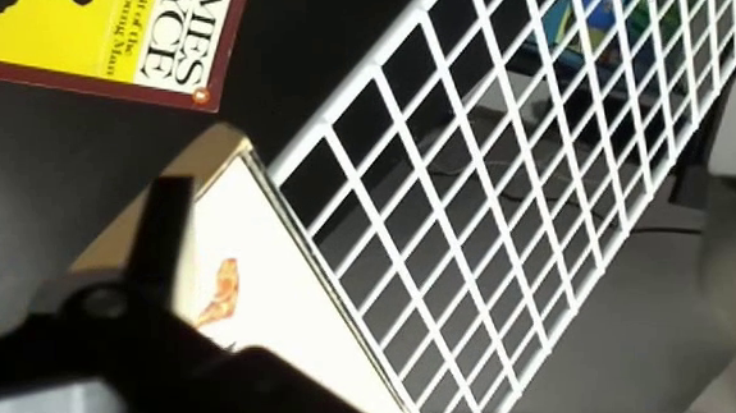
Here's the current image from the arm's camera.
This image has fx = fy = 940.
### Of the pale book at pixel (274,271) and the spot at (672,96), is the latter farther from the camera?
Yep

### Of the spot at (219,21) and the spot at (339,403), is the latter farther from the camera?
Nope

### What's the depth of the spot at (135,67) in this frame (cm)?
45

### Tell me how far it is between the spot at (219,21) and the pale book at pixel (274,271). Answer in cm.
24

### What's the z-distance of the spot at (120,145) from the camera (cm)?
48

### How far off is the spot at (150,129) from whoever took this picture (cm)?
49

